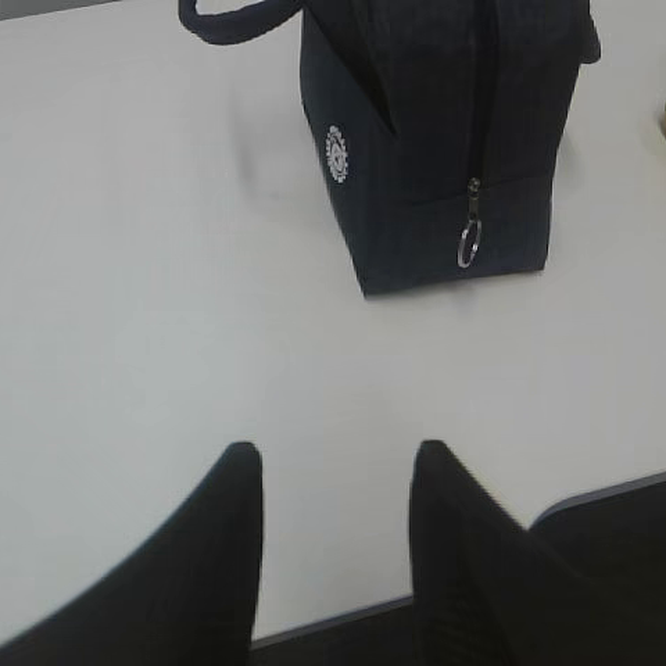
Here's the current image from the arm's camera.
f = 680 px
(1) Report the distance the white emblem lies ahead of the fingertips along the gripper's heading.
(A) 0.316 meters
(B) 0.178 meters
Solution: A
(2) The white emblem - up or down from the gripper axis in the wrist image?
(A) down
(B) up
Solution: B
